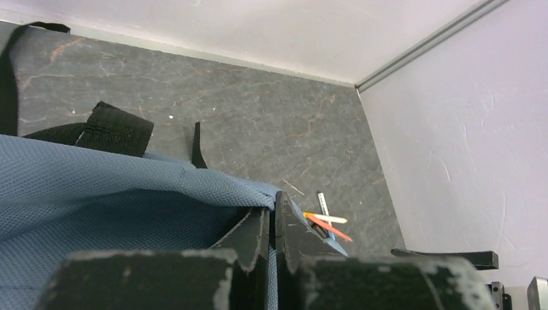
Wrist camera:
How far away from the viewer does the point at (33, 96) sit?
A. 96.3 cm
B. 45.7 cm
B.

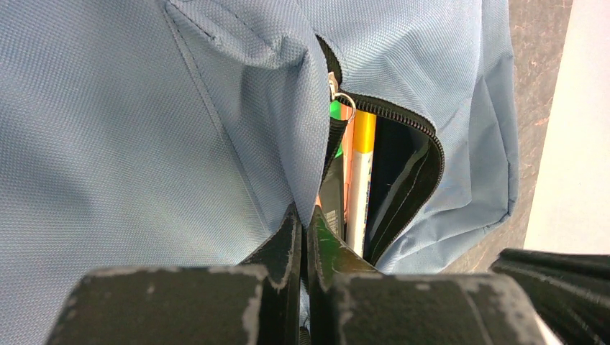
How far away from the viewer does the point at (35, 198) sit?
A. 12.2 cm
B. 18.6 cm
A.

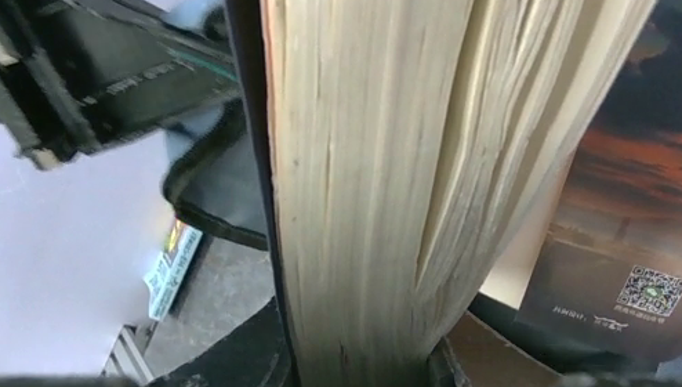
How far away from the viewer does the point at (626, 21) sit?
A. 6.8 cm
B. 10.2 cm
A.

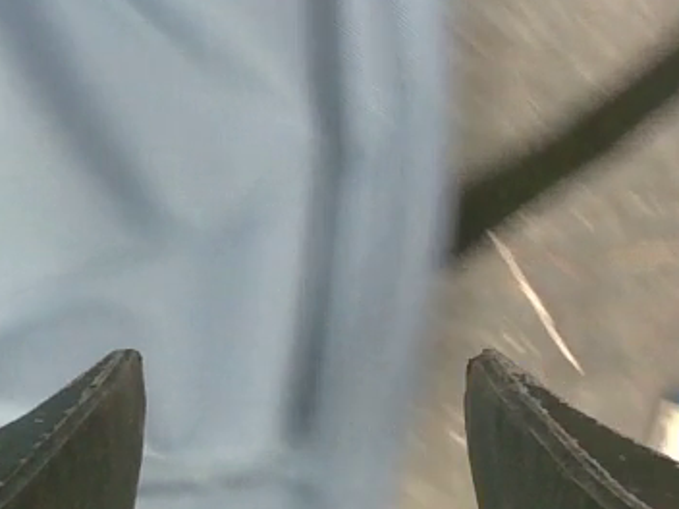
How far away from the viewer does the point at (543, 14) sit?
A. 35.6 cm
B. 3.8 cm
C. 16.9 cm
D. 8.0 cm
A.

